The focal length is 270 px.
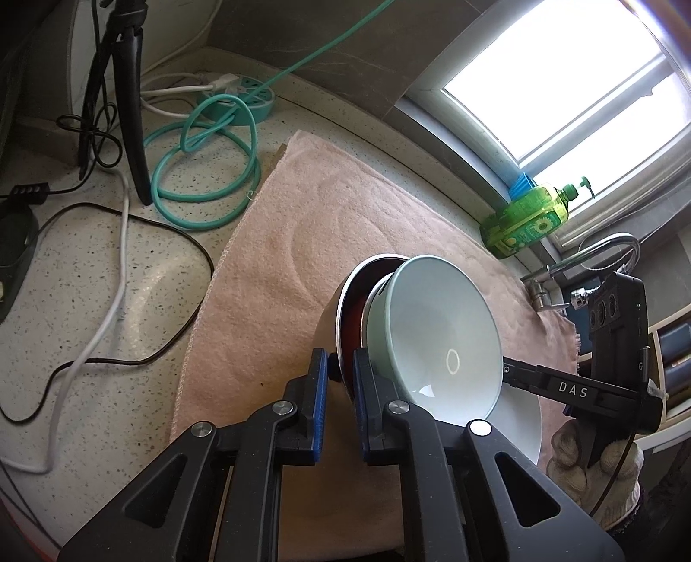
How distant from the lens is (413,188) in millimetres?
440

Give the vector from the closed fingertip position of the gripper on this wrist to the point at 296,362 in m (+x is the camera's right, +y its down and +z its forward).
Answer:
(-0.032, 0.020, 0.059)

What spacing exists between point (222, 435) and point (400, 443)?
5.5 centimetres

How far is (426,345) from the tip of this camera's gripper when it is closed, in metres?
0.07

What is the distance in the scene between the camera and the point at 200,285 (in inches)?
7.95

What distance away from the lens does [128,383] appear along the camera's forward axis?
14.2 cm

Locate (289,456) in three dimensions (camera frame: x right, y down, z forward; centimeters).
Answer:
(-1.5, 5.0, 6.6)

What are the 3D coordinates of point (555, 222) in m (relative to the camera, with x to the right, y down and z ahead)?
(0.429, -0.129, 0.391)

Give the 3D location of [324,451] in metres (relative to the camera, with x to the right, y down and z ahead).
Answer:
(-0.012, 0.122, 0.172)

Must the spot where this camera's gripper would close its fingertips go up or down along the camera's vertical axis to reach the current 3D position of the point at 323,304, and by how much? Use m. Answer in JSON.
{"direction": "up", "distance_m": 0.021}

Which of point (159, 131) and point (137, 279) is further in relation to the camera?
point (159, 131)

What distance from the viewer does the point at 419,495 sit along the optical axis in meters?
0.04

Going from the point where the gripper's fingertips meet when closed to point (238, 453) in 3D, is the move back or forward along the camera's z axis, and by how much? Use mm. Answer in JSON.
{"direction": "back", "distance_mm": 72}

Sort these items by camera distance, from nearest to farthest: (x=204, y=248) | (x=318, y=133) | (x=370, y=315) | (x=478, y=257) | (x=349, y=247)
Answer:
(x=370, y=315) → (x=204, y=248) → (x=349, y=247) → (x=318, y=133) → (x=478, y=257)

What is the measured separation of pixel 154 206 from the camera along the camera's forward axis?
19.9 centimetres

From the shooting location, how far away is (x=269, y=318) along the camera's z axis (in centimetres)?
19.1

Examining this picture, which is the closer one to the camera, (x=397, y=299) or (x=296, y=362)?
(x=397, y=299)

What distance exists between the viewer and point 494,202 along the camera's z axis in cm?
50.0

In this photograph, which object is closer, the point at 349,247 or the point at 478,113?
the point at 349,247

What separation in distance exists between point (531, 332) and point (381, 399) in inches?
19.85

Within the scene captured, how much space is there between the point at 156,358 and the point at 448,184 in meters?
0.54

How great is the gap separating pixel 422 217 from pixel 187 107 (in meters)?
0.37

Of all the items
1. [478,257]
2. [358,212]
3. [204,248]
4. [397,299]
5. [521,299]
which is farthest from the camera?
[521,299]

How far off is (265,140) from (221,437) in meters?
0.34

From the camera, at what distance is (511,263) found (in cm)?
57.1

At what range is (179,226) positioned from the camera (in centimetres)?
20.2

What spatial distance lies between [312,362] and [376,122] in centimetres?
42.9
